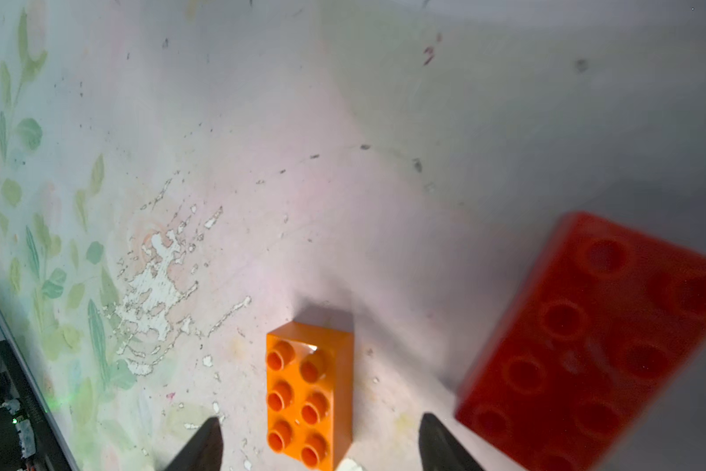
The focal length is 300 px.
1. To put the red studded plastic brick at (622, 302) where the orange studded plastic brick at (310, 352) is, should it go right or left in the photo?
left
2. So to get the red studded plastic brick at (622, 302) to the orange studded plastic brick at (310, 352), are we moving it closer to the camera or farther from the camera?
farther
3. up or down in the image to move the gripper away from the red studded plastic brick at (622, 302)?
down
